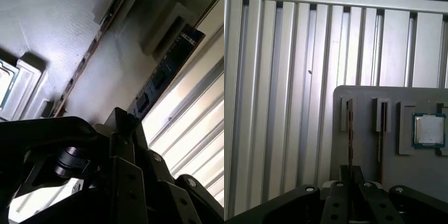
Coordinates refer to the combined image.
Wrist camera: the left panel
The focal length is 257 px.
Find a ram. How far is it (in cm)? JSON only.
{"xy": [166, 63], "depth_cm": 12.7}
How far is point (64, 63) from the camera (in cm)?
18.5
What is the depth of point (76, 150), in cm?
10.9
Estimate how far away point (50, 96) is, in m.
0.20
